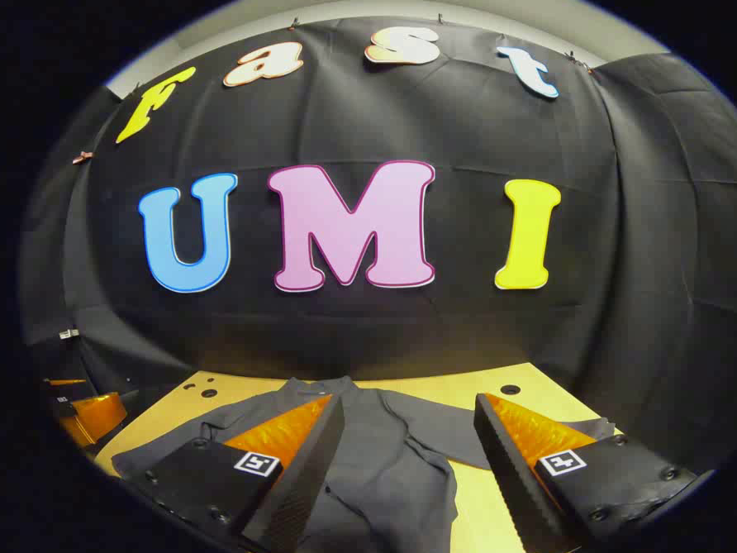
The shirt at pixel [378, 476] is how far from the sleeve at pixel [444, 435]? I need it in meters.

0.176

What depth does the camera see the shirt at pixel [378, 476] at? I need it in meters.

0.310

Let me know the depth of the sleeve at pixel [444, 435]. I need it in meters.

0.420

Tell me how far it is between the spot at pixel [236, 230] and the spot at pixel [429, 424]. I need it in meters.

0.628

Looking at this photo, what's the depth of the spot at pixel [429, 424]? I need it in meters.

0.463

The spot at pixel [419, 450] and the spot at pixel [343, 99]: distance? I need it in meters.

0.833

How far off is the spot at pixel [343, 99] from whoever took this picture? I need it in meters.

0.486

